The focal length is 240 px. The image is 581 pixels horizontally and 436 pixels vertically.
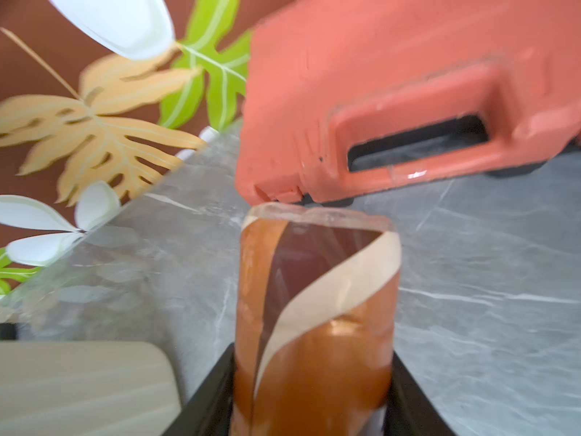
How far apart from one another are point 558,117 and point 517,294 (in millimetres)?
93

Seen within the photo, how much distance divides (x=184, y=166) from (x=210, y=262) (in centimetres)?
14.1

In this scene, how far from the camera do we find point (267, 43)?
0.761 ft

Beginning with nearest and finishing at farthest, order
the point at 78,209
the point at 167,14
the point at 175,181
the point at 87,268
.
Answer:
the point at 167,14
the point at 175,181
the point at 87,268
the point at 78,209

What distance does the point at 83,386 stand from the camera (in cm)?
16.3

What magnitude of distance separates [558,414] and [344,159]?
0.176 meters

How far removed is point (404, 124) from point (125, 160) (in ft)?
1.137

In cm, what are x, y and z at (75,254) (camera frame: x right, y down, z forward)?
(-31.3, 4.9, 37.7)

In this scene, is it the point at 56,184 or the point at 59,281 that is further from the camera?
the point at 59,281

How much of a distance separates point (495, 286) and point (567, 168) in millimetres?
86

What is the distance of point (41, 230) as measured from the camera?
390mm

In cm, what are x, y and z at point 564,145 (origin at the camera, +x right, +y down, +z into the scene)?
(14.7, -3.7, 12.2)

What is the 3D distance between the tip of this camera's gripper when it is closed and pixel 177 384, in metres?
0.187

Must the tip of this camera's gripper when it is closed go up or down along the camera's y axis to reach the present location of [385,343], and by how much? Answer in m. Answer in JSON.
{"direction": "up", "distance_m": 0.017}

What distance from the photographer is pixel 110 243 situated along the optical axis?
0.346m

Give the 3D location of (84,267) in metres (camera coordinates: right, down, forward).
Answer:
(-0.283, 0.064, 0.355)

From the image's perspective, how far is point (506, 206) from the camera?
0.154 m

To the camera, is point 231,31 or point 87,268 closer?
point 231,31

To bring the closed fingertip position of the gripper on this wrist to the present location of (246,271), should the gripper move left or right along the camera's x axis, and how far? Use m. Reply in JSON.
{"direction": "left", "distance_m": 0.018}

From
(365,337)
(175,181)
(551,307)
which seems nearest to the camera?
(365,337)

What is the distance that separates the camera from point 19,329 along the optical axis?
378mm

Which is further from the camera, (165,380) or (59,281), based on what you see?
(59,281)

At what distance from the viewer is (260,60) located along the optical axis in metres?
0.229

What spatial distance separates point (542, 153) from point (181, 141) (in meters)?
0.366

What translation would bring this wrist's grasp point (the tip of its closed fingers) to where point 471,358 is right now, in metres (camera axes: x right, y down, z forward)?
(0.103, 0.028, 0.045)

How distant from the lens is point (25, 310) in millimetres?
388

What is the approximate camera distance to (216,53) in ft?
0.891
